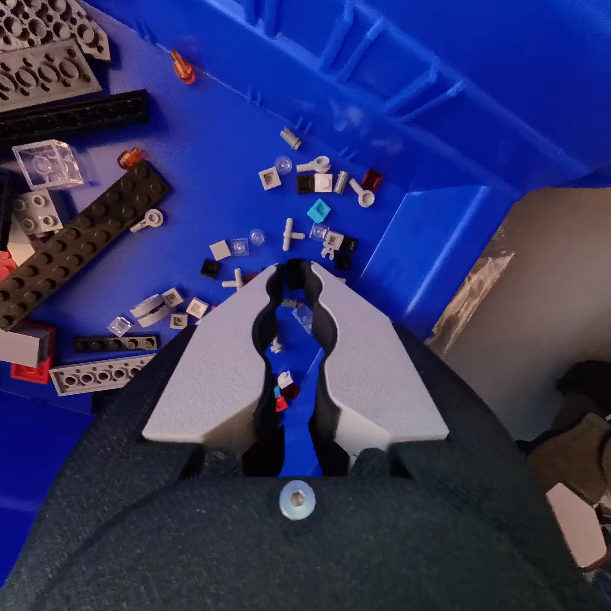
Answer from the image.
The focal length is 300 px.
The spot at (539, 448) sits 141 millimeters from the camera.
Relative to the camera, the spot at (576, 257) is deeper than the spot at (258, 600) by 141 millimeters.
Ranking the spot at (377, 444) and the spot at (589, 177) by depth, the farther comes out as the spot at (589, 177).
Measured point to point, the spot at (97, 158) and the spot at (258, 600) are 160 millimeters apart.
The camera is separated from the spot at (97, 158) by 126 millimeters.
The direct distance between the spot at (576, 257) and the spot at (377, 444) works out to 196 millimeters.
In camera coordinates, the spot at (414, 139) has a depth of 101 millimeters.
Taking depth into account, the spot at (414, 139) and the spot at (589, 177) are 52 millimeters apart.
